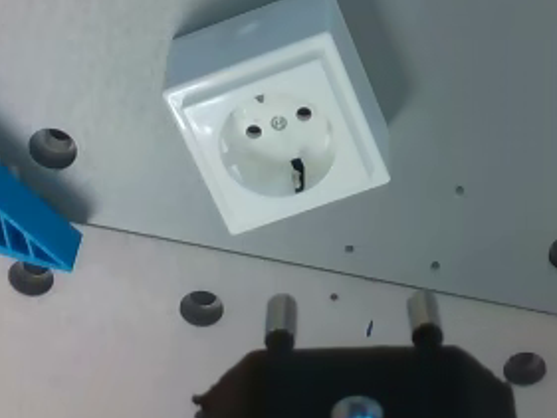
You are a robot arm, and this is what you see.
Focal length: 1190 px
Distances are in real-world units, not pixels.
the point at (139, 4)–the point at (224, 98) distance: 6.1 centimeters
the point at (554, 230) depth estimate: 47.3 centimeters
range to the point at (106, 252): 48.8 centimeters
